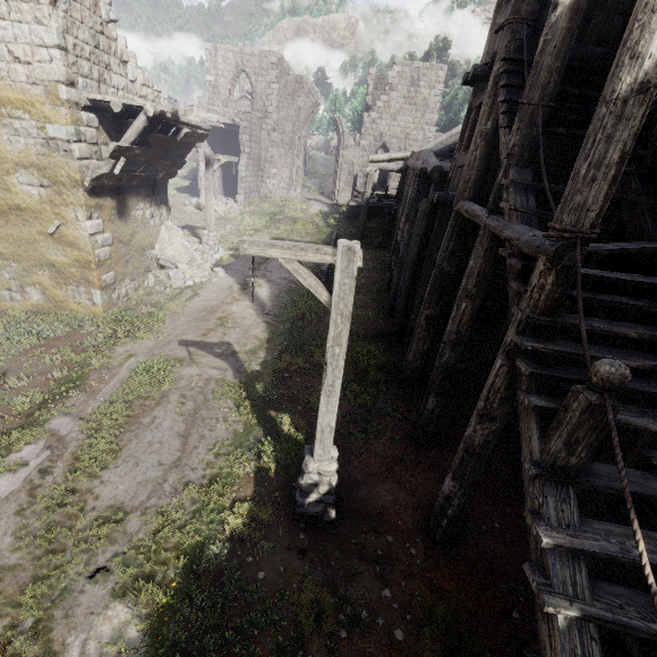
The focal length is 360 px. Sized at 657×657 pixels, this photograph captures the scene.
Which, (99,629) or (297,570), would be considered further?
(297,570)

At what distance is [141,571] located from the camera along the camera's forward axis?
17.1ft

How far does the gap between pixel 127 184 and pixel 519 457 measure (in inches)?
549

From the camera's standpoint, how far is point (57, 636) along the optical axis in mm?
4435

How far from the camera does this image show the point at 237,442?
25.5ft

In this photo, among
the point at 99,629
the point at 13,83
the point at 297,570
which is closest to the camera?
the point at 99,629

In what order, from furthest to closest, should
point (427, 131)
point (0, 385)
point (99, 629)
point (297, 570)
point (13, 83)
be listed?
point (427, 131)
point (13, 83)
point (0, 385)
point (297, 570)
point (99, 629)

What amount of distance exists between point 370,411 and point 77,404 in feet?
22.4

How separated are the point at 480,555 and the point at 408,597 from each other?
1477mm

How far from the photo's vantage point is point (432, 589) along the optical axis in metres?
5.47

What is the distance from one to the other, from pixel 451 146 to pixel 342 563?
41.3 feet

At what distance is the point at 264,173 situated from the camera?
107 ft

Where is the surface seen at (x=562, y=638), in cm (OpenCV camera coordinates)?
(191, 254, 289)

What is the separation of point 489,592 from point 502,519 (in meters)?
1.43

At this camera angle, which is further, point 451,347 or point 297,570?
point 451,347

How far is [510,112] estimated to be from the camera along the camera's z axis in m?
6.31

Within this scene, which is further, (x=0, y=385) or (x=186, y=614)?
(x=0, y=385)

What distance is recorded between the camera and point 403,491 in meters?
7.11

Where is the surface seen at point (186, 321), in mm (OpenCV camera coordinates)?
(-4778, -240, 12225)

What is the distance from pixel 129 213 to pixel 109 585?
11932 millimetres

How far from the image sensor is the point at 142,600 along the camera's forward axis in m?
4.90

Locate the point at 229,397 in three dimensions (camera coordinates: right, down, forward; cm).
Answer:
(-246, 170, 897)

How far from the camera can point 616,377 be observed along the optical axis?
2.99 metres
